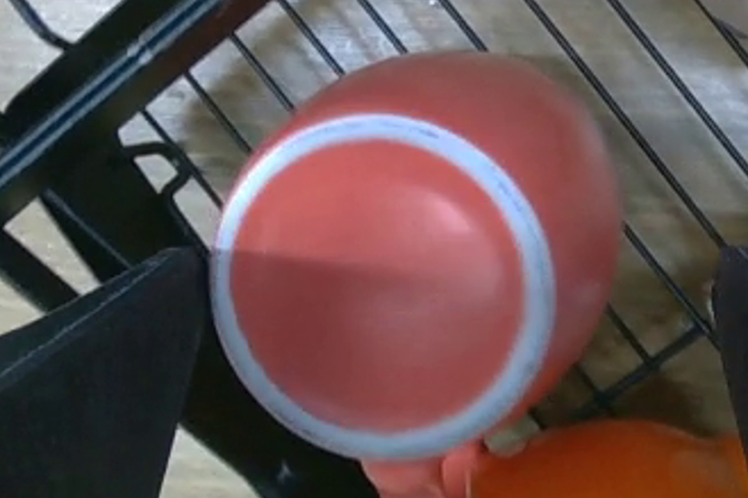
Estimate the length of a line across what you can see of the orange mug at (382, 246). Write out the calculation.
Physical span: about 6.4 cm
Edge pixels: (250, 161), (567, 365)
Span in the image = sqrt((567 - 250)^2 + (365 - 161)^2) = 377 px
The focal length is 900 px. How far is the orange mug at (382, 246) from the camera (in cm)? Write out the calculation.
Depth = focal length * physical span / span in the image = 900 * 6.4 / 377 = 15.3 cm
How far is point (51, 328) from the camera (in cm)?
10.8
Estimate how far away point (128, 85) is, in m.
0.149
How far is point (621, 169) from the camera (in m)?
0.264
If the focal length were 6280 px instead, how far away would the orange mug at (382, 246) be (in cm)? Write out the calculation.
Depth = focal length * physical span / span in the image = 6280 * 6.4 / 377 = 106.6 cm
